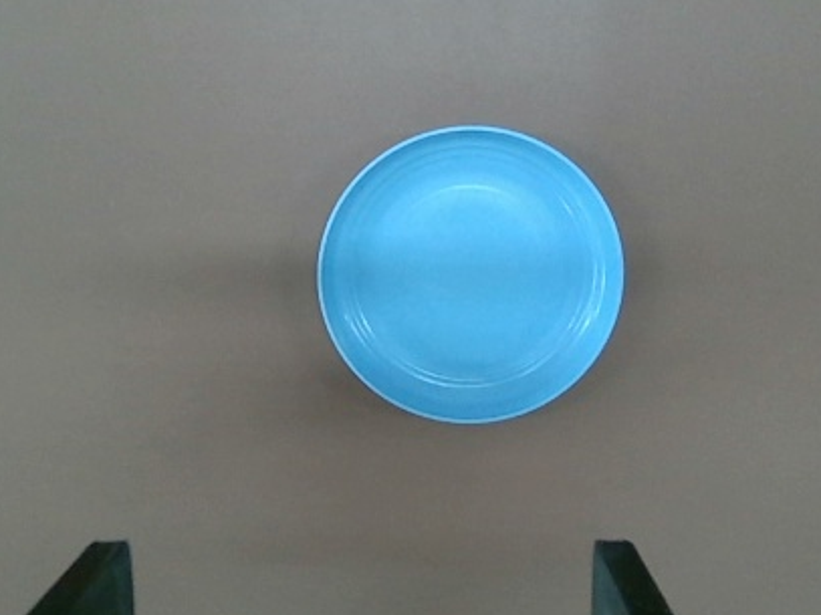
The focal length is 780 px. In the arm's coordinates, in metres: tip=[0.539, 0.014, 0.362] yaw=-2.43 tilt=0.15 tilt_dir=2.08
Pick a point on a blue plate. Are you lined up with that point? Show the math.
Blue plate: pixel (473, 249)
Going straight down, the gripper lands at: (414, 230)
Error right in the picture: about 0.039 m
Error up in the picture: about -0.013 m
Picture right, in the arm's axes = (cos(yaw), sin(yaw)) = (cos(-2.43), sin(-2.43)) = (-0.757, -0.653)
Picture up, in the arm's axes = (-sin(yaw), cos(yaw)) = (0.653, -0.757)
Move = error right * picture right + error up * picture up = 0.039 * (-0.757, -0.653) + (-0.013) * (0.653, -0.757) = (-0.038, -0.016) m
Target = tip + move = (0.539, 0.014) + (-0.038, -0.016) = (0.501, -0.002) m
Distance to move = sqrt((-0.038)^2 + (-0.016)^2) = 0.041 m
Lined up (within 0.02 m)? 0.041 >= 0.02, so no
